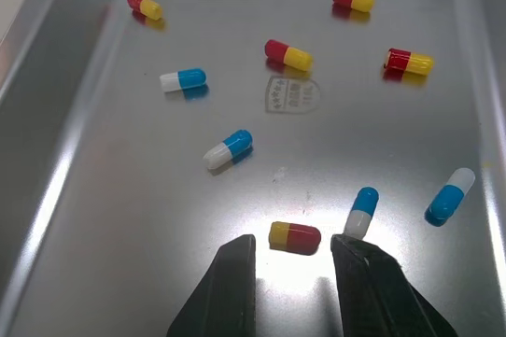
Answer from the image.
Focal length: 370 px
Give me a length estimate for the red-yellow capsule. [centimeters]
1.6 cm
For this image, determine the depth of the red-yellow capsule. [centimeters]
11.7 cm
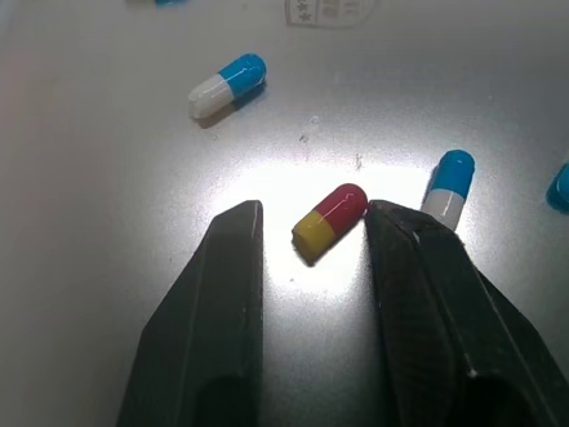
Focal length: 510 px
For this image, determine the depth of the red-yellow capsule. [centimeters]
10.0 cm
